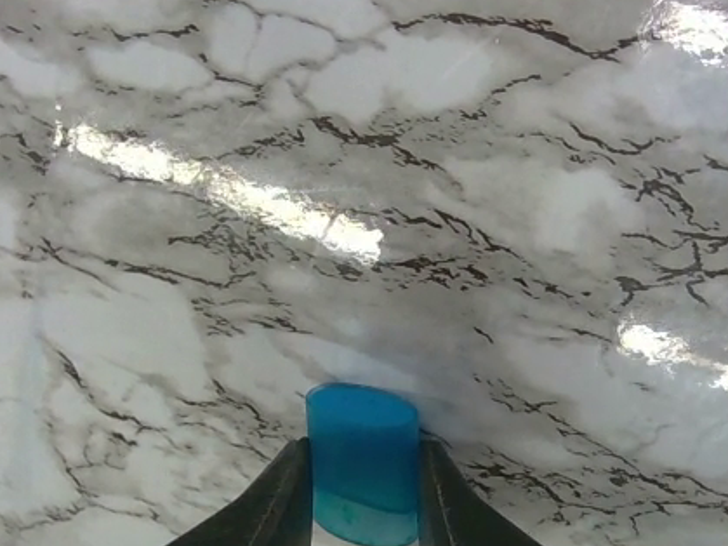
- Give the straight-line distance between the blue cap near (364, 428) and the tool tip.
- Close to 0.5 in.
